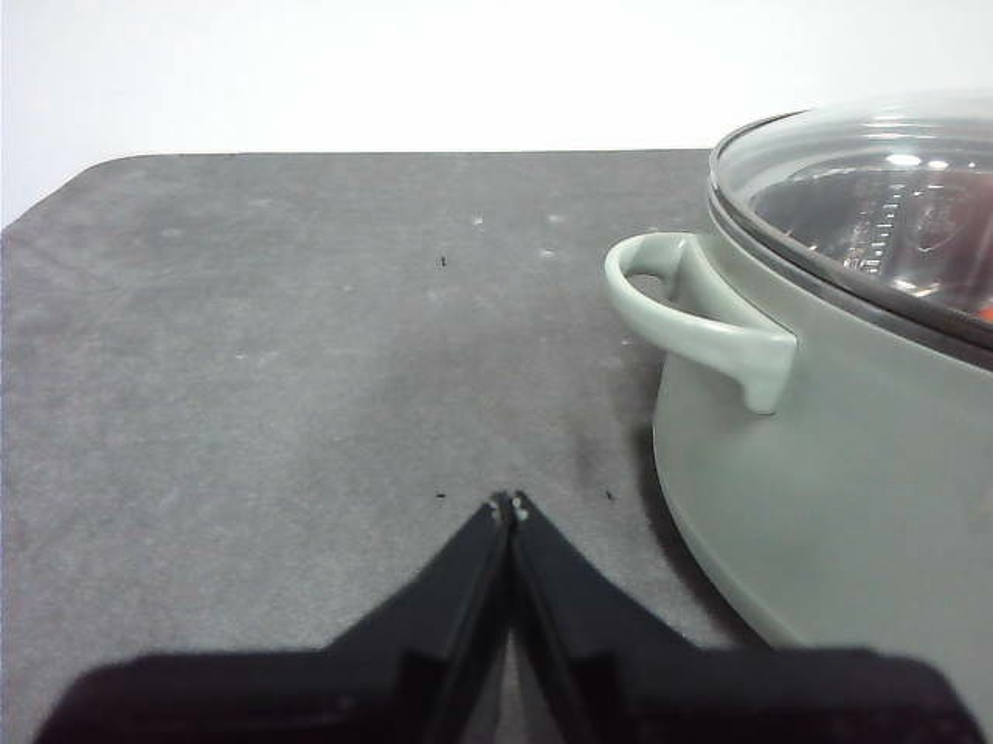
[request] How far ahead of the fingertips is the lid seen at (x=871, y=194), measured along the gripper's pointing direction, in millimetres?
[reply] 198
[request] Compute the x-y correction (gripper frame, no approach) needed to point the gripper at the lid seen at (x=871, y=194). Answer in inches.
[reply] 6.1 right, then 1.5 up
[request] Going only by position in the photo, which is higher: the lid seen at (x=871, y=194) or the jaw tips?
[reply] the lid seen at (x=871, y=194)
